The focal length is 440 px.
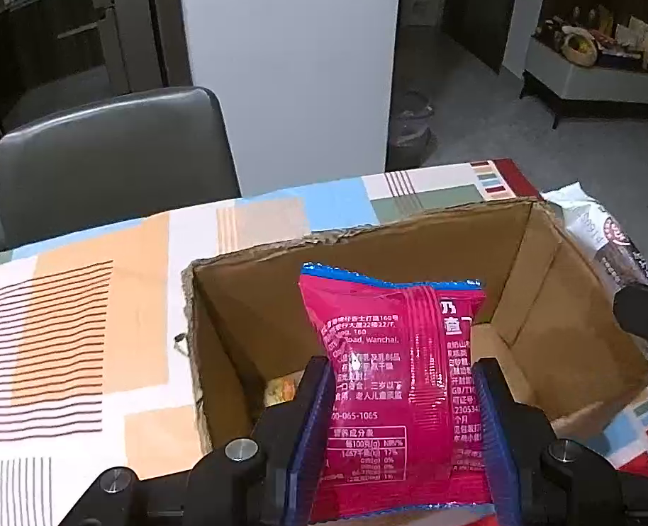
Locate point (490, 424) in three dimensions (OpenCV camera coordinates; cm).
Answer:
(3.6, 3.7, 8.8)

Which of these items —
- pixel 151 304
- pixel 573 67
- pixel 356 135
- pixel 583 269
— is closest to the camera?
pixel 583 269

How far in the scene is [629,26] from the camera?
1.715m

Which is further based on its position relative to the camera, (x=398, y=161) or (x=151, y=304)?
(x=398, y=161)

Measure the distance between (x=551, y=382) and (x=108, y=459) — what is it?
0.361 metres

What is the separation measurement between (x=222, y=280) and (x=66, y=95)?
2926mm

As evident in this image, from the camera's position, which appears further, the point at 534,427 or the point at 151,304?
the point at 151,304

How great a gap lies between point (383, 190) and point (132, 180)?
32.5 centimetres

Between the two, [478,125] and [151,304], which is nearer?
[151,304]

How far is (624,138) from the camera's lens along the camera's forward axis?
6.299ft

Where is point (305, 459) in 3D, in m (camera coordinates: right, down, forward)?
(-0.005, 0.040, 0.084)

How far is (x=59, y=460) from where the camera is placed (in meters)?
0.301

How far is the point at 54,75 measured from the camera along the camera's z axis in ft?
8.285

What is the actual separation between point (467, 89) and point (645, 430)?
91.04 inches

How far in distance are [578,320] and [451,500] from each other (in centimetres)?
20.0

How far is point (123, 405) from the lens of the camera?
33.8cm

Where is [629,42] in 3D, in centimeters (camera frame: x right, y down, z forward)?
(162.6, -124.9, 173.3)

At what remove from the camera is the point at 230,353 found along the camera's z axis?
0.300 metres

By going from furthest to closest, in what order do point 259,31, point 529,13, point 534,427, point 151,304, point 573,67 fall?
point 529,13, point 573,67, point 259,31, point 151,304, point 534,427

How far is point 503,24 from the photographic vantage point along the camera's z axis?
87.04 inches

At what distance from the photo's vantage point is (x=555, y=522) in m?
0.058

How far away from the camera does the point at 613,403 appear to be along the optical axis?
0.568 feet
